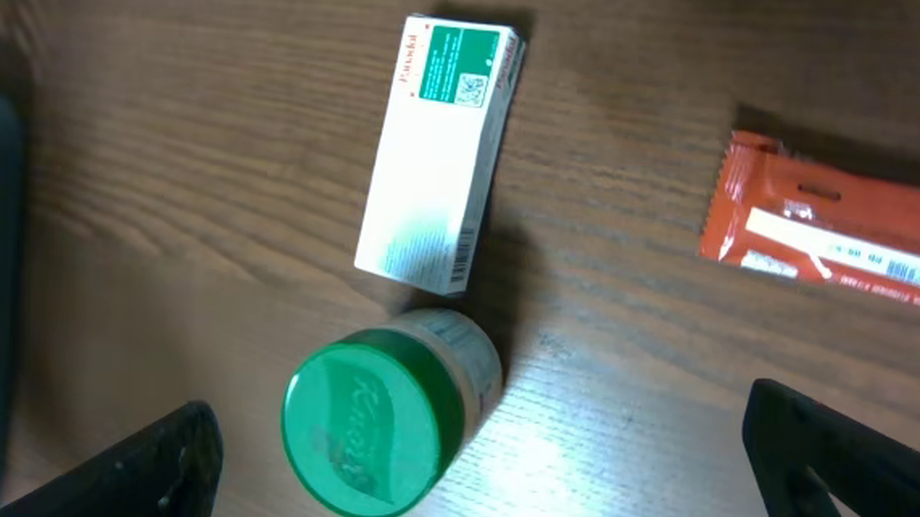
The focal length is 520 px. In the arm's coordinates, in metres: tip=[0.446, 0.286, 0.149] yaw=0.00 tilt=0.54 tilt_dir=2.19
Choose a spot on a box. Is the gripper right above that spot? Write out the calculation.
Box: at (458, 66)
Where the gripper would land: (580, 326)
Gap right in the image: about -0.049 m
Gap up in the image: about 0.115 m
Image right, in the arm's axes = (cos(yaw), sin(yaw)) = (cos(0.00), sin(0.00)) = (1.000, 0.000)
Image up, in the arm's axes = (-sin(yaw), cos(yaw)) = (0.000, 1.000)
Move = gap right * image right + gap up * image up = -0.049 * (1.000, 0.000) + 0.115 * (0.000, 1.000) = (-0.049, 0.115) m
Goal = tip + move = (0.446, 0.286) + (-0.049, 0.115) = (0.397, 0.401) m
Length of the move = sqrt((-0.049)^2 + 0.115^2) = 0.125 m
Lined up (within 0.02 m)? 0.125 >= 0.02, so no
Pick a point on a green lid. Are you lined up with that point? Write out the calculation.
Green lid: at (371, 416)
Where the gripper would land: (580, 326)
Gap right in the image: about -0.061 m
Gap up in the image: about -0.024 m
Image right, in the arm's axes = (cos(yaw), sin(yaw)) = (cos(0.00), sin(0.00)) = (1.000, 0.000)
Image up, in the arm's axes = (-sin(yaw), cos(yaw)) = (0.000, 1.000)
Move = gap right * image right + gap up * image up = -0.061 * (1.000, 0.000) + (-0.024) * (0.000, 1.000) = (-0.061, -0.024) m
Goal = tip + move = (0.446, 0.286) + (-0.061, -0.024) = (0.385, 0.262) m
Length of the move = sqrt((-0.061)^2 + (-0.024)^2) = 0.066 m
Lined up (within 0.02 m)? 0.066 >= 0.02, so no
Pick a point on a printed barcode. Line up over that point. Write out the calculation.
Printed barcode: at (464, 247)
Where the gripper would land: (580, 326)
Gap right in the image: about -0.049 m
Gap up in the image: about 0.036 m
Image right, in the arm's axes = (cos(yaw), sin(yaw)) = (cos(0.00), sin(0.00)) = (1.000, 0.000)
Image up, in the arm's axes = (-sin(yaw), cos(yaw)) = (0.000, 1.000)
Move = gap right * image right + gap up * image up = -0.049 * (1.000, 0.000) + 0.036 * (0.000, 1.000) = (-0.049, 0.036) m
Goal = tip + move = (0.446, 0.286) + (-0.049, 0.036) = (0.397, 0.322) m
Length of the move = sqrt((-0.049)^2 + 0.036^2) = 0.061 m
Already lined up (within 0.02 m)? 0.061 >= 0.02, so no
